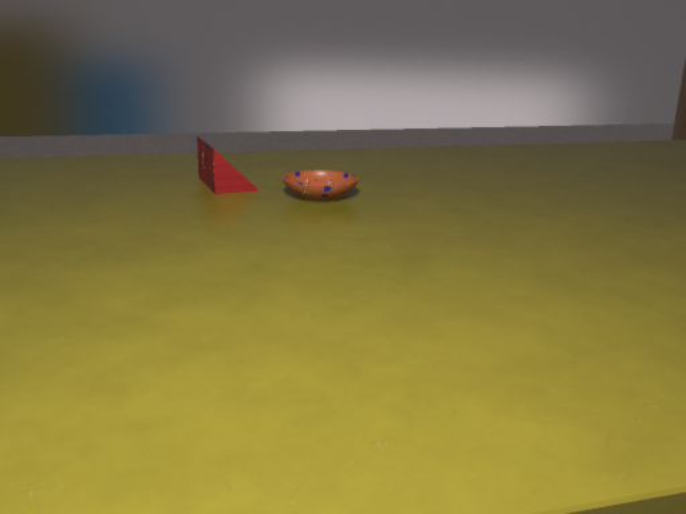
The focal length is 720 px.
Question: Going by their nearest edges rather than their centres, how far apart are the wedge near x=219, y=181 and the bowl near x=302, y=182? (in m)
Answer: 0.04m.

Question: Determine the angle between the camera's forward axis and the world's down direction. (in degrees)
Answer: 71°.

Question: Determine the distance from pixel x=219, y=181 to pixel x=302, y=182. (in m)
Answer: 0.11m.

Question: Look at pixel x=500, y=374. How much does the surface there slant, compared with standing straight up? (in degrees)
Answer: 90°.

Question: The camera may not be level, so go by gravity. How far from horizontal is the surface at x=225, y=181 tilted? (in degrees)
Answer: 90°.

